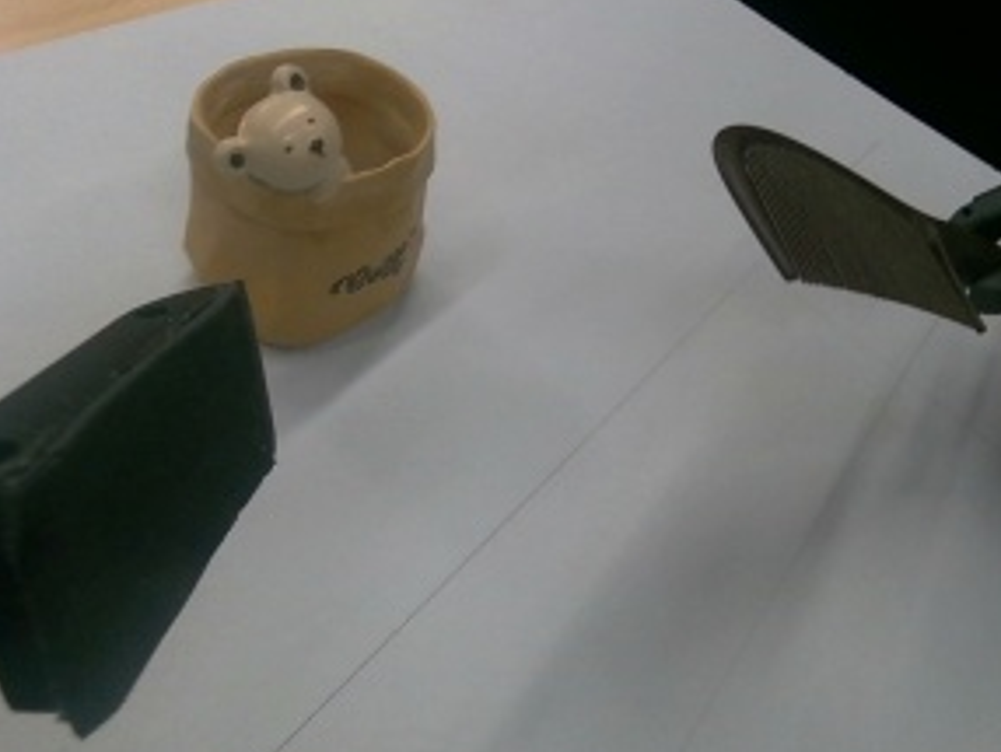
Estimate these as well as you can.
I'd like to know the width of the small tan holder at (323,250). 75 mm
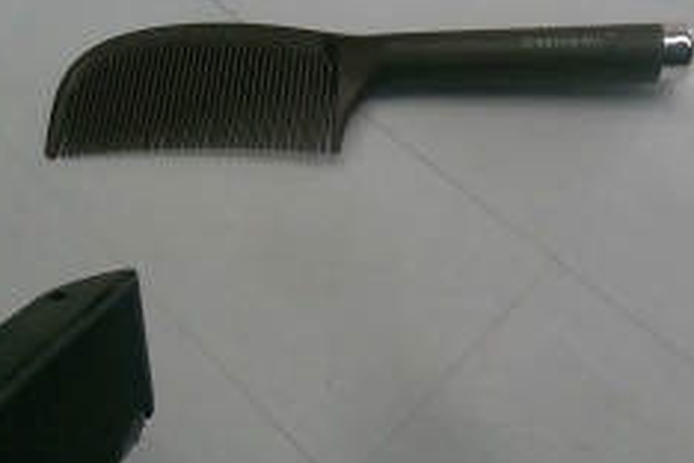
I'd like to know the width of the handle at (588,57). 18 mm
